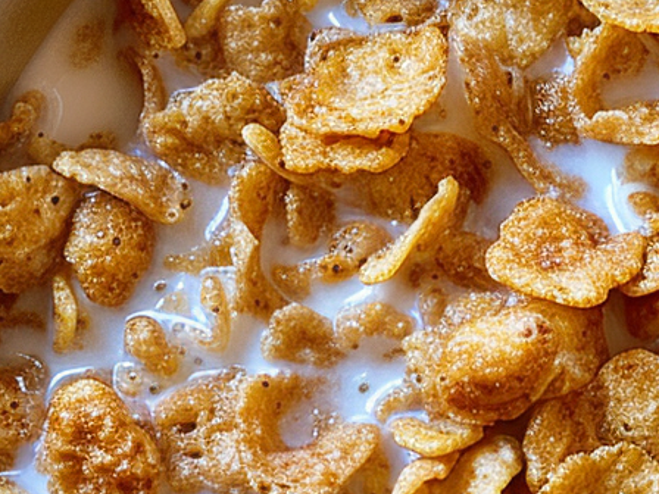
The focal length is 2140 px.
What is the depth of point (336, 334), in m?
0.240
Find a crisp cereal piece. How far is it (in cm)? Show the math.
Location: (503, 358)
Edges: (411, 374), (605, 338)
Size in pixels = sqrt((605 - 411)^2 + (374 - 338)^2) = 197 px
Actual size ≈ 2.1 cm
Distance = focal length * actual size / size in pixels = 2140 * 2.1 / 197 = 22.8 cm
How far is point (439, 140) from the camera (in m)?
0.240
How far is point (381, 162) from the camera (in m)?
0.234
